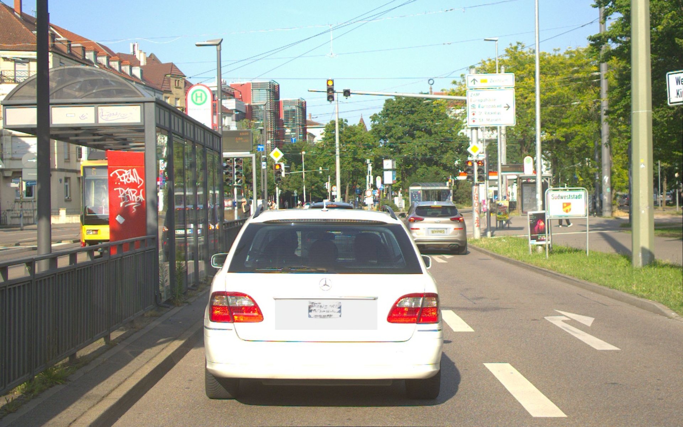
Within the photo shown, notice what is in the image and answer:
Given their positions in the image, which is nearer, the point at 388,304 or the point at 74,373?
the point at 388,304

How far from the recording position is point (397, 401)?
952 cm

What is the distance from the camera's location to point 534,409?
363 inches

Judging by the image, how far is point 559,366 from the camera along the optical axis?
38.8 feet

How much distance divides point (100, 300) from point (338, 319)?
329 cm

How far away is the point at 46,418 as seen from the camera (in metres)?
7.97

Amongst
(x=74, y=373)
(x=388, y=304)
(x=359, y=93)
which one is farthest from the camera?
(x=359, y=93)

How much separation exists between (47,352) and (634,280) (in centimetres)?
1518

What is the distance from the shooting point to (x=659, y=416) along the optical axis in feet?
29.6

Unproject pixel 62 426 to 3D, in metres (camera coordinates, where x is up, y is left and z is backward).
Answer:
(-1.36, 1.74, -7.67)

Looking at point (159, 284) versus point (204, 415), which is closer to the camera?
point (204, 415)

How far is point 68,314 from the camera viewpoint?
9.74 meters

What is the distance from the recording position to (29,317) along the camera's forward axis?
8515 mm

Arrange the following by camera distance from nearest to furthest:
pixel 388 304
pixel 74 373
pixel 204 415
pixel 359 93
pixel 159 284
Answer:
pixel 388 304, pixel 204 415, pixel 74 373, pixel 159 284, pixel 359 93

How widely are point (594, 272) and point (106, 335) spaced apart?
15512 millimetres

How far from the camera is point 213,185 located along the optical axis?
20023 mm

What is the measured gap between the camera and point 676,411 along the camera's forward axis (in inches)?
355

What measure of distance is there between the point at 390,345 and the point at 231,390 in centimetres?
130

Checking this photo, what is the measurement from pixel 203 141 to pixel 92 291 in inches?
339

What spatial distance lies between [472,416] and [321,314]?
4.62 feet

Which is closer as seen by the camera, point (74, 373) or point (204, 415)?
point (204, 415)

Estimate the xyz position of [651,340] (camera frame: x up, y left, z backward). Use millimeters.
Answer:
(-1493, -3563, -13918)

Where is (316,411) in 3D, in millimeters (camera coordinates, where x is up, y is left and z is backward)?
(-1496, 173, -9094)
